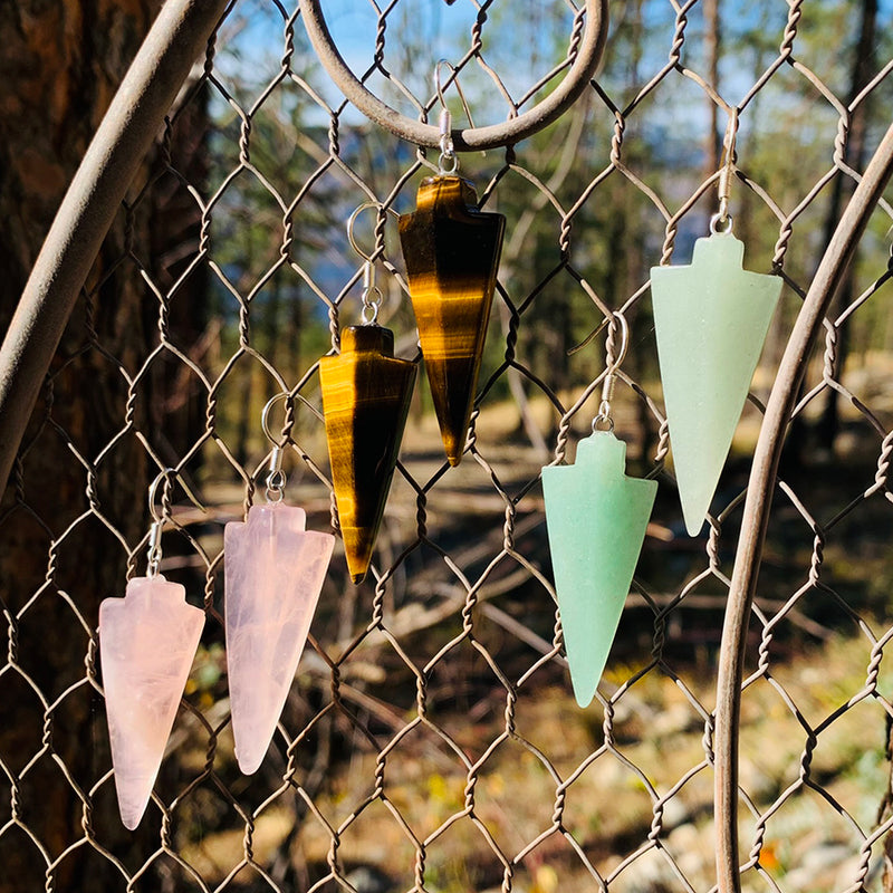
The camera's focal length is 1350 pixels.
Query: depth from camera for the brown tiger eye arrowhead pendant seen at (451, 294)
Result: It's 178 mm away.
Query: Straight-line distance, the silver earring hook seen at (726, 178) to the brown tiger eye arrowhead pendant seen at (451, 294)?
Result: It's about 38 mm.
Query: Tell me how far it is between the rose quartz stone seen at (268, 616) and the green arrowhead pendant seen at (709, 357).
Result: The distance is about 72 mm.
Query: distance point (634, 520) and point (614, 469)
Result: Around 7 mm, point to point.
